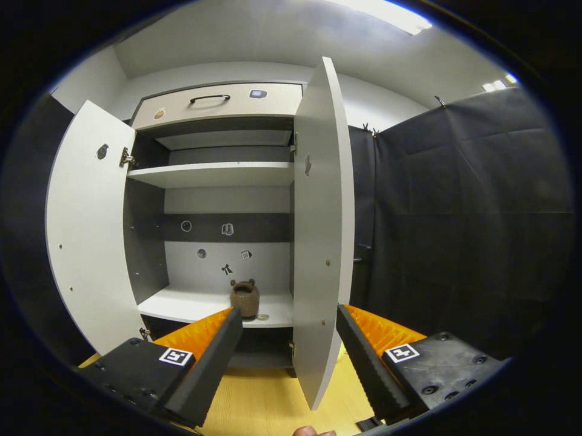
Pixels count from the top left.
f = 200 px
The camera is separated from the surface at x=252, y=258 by 70.7 centimetres.
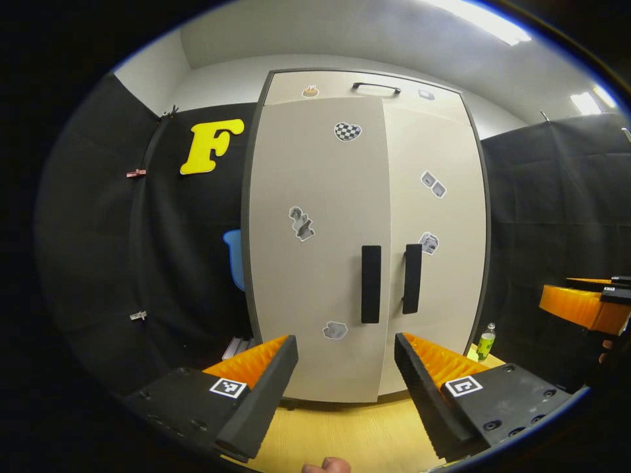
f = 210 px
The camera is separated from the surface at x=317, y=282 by 32.0 centimetres.
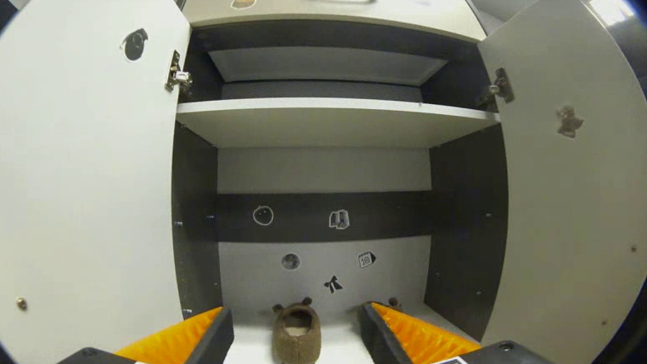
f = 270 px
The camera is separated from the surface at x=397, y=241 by 58.5 centimetres.
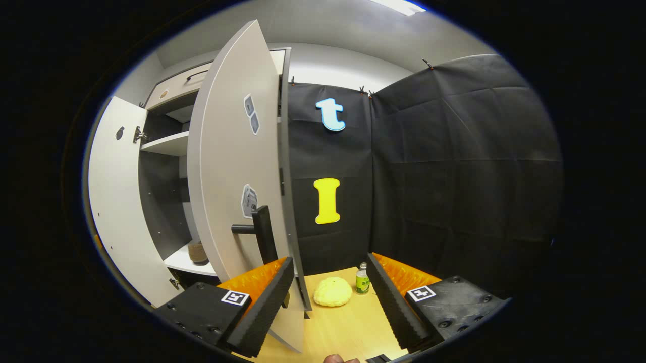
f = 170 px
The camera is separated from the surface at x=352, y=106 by 109.1 centimetres.
